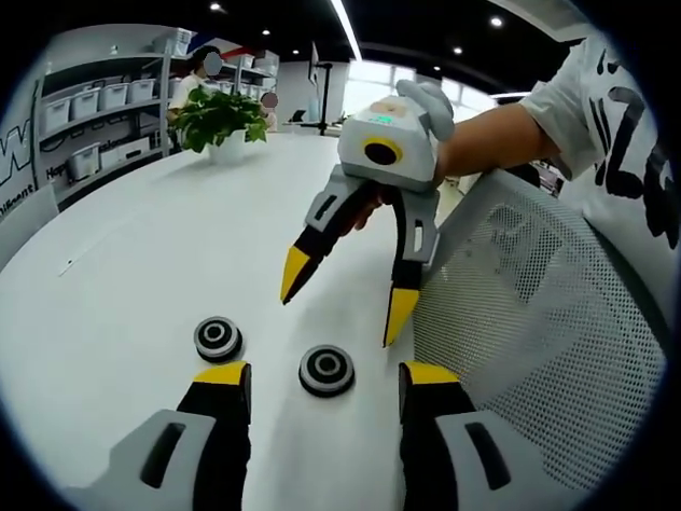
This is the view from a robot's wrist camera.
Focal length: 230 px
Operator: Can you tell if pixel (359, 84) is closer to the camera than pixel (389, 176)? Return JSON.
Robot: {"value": false}
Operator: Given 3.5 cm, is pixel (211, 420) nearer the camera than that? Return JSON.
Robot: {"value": false}
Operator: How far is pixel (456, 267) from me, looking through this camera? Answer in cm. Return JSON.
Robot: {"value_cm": 25.7}
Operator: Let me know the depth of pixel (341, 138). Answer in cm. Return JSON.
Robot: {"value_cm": 14.6}
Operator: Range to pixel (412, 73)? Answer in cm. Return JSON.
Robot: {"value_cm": 375.9}
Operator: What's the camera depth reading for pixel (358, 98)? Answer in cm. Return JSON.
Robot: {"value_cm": 424.6}
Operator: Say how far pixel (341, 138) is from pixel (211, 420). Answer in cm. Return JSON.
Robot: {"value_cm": 17.2}
